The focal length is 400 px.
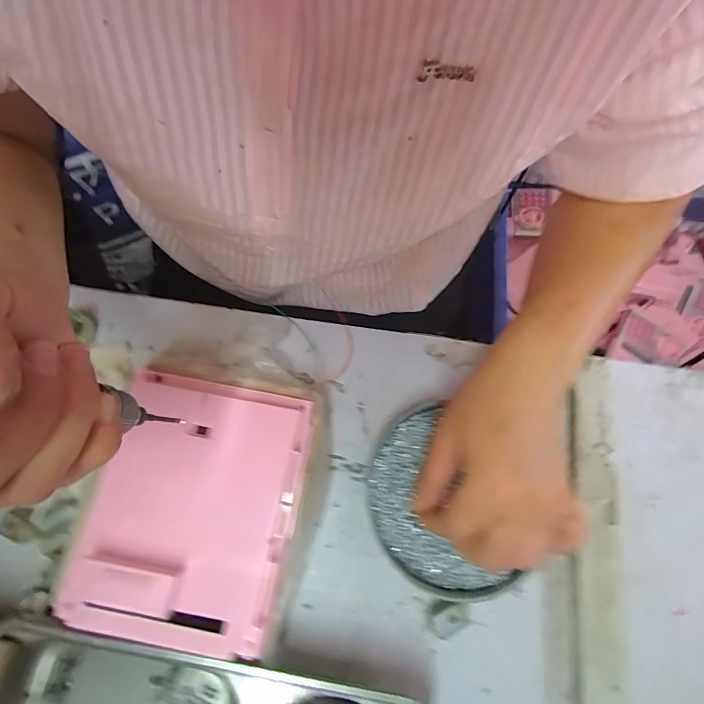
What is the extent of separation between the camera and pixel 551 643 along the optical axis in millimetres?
288

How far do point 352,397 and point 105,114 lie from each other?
242 mm

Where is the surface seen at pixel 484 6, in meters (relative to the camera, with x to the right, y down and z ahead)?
(0.058, -0.150, 0.173)

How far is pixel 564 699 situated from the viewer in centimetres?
27.6

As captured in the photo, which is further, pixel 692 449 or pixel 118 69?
pixel 692 449

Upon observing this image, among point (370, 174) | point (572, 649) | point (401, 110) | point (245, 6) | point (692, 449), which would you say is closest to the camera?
point (245, 6)

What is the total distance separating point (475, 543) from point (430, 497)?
0.122ft

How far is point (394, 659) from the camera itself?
284 millimetres

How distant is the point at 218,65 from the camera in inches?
7.69

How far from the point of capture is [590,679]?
0.276m

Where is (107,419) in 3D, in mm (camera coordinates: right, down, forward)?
(-91, 25, 149)

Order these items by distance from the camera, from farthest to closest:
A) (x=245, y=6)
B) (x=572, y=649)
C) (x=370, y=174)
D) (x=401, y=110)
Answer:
(x=572, y=649)
(x=370, y=174)
(x=401, y=110)
(x=245, y=6)

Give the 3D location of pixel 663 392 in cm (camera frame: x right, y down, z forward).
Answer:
(26.6, 3.5, 34.0)

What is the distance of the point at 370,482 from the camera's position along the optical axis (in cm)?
29.8

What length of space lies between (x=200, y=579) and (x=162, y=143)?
0.251 m

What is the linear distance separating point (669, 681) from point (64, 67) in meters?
0.515

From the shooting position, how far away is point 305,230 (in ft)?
0.885

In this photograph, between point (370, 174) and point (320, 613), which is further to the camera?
point (320, 613)

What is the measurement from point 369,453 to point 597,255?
0.722ft

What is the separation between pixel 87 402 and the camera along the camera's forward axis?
5.48 inches

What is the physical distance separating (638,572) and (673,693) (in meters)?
0.075

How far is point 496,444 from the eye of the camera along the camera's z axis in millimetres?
220

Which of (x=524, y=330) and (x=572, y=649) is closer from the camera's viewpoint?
(x=524, y=330)
